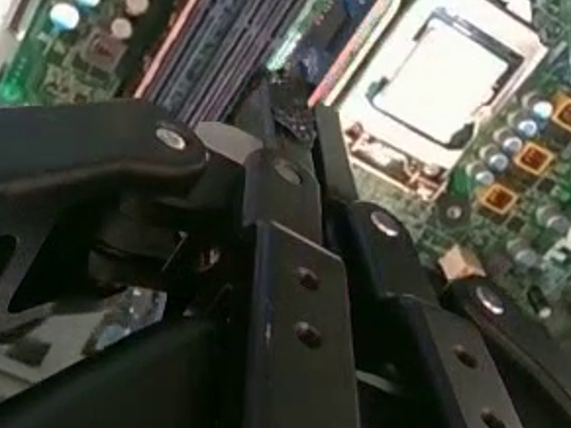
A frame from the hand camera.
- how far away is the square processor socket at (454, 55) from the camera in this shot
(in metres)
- Approximately 0.240 m.
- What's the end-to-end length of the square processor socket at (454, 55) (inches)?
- About 2.6 in.
